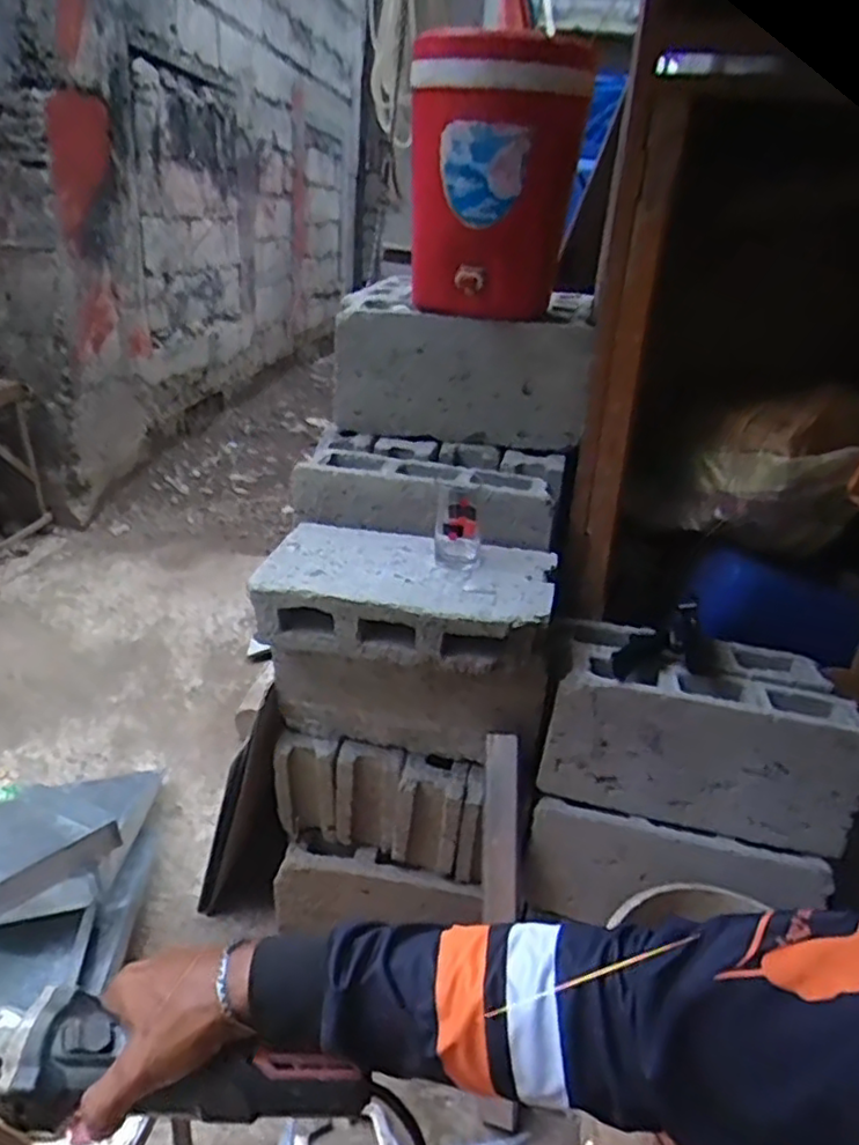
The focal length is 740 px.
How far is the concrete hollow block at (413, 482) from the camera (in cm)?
114.4
